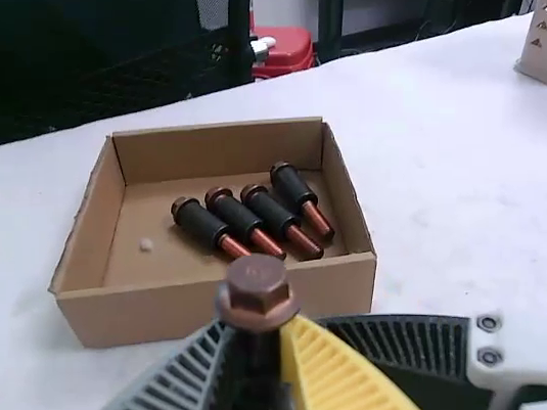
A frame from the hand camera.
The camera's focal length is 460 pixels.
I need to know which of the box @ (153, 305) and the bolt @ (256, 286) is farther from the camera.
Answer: box
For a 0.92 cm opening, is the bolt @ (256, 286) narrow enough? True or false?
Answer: false
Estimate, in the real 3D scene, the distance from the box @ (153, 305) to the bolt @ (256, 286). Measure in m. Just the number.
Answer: 0.158
